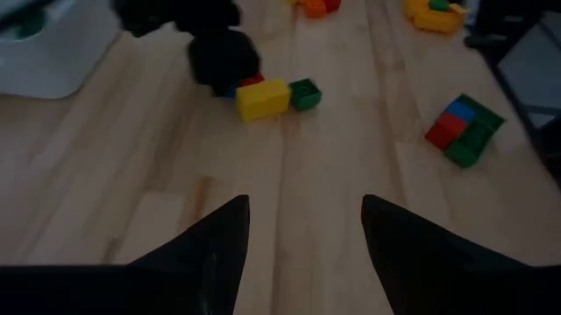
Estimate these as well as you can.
### To grasp the green block seen at (307, 93), what opening width is needed? Measure in millimeters. No need to be exact. Number only.
37

### Tell me the distance from the viewpoint to the green block seen at (307, 93). Measure in millimeters. No need to be exact. Number only.
359

### Estimate, in the real 3D scene, the distance from the green block seen at (307, 93) to the small blue block seen at (458, 109). Measure in millimeters. No need to be exact. Number only.
193

